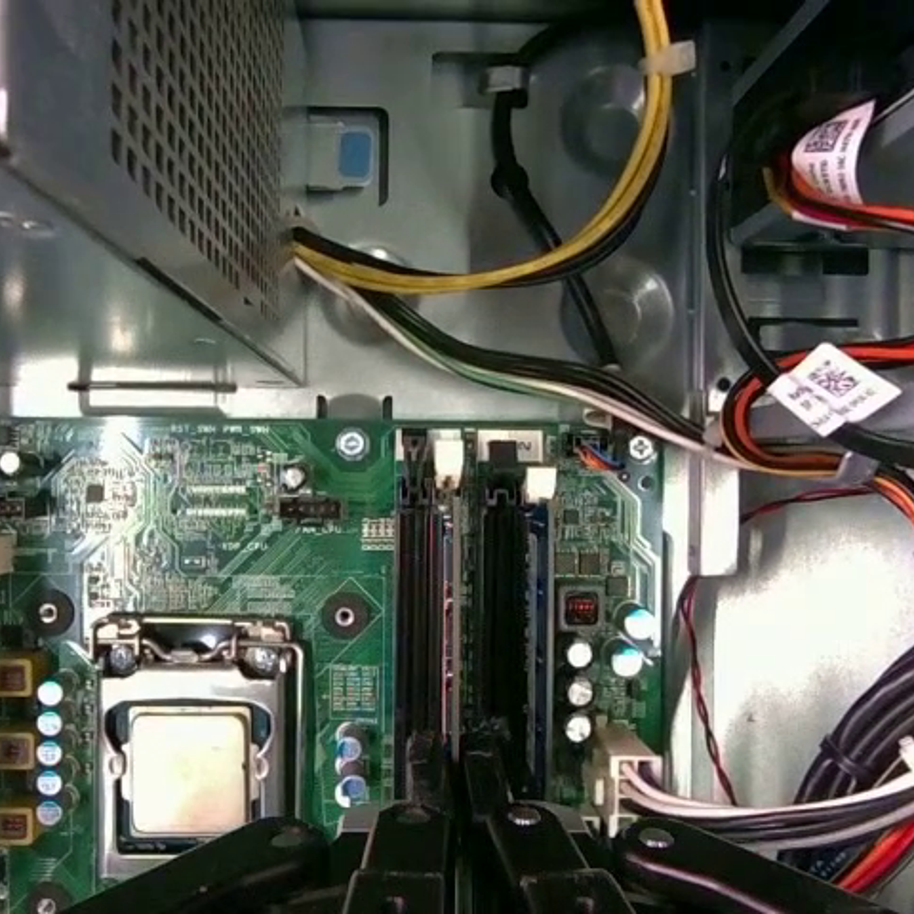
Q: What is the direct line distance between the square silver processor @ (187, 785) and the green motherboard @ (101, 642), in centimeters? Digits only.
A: 4.1
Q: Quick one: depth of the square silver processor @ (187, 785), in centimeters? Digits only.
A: 18.5
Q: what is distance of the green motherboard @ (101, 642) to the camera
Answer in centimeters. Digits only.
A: 18.8
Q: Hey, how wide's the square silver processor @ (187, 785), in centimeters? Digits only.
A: 3.0
